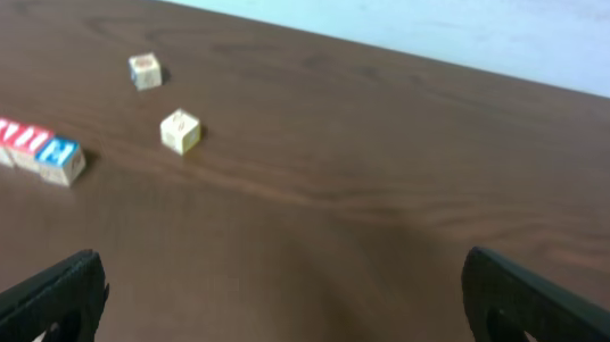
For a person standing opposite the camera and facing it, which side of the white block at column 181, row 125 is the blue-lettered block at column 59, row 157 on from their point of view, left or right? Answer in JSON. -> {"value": "right"}
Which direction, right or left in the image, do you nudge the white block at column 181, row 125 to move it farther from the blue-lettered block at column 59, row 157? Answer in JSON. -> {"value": "right"}
